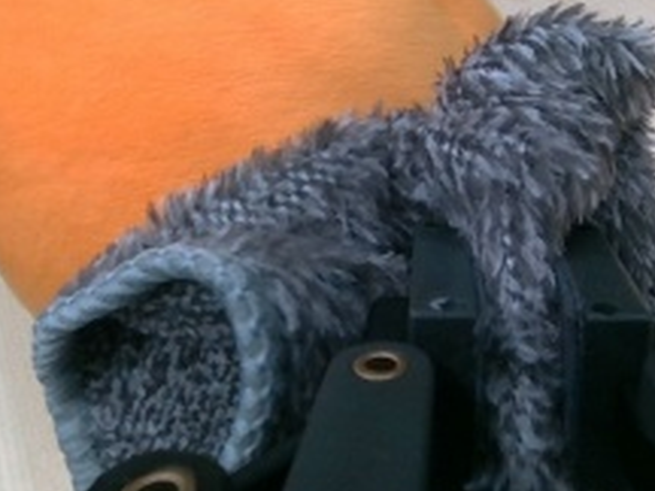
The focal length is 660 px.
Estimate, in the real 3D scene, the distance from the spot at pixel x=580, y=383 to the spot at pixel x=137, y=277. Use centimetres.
5.9 centimeters
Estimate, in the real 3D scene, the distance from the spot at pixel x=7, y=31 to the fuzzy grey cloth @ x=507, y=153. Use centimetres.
9.8 centimeters
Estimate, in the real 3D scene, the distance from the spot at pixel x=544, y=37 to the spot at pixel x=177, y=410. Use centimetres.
7.4 centimeters
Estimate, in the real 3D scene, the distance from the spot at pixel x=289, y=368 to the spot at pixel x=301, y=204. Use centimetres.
2.3 centimeters
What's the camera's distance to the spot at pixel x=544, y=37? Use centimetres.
8.8 centimeters
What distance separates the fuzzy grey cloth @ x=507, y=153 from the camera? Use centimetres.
8.4 centimeters
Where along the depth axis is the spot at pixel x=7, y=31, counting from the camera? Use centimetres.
13.0 centimeters
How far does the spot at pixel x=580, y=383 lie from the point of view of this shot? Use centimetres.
7.2 centimeters
